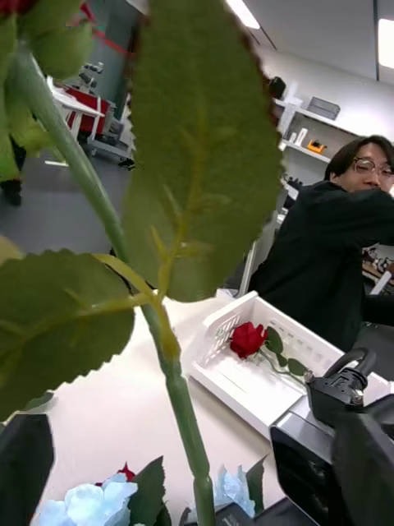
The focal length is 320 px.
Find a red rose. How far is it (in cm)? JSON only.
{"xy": [245, 340], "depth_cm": 70.9}
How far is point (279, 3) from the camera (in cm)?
425.0
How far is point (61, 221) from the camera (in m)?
2.87
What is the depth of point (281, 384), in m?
0.70
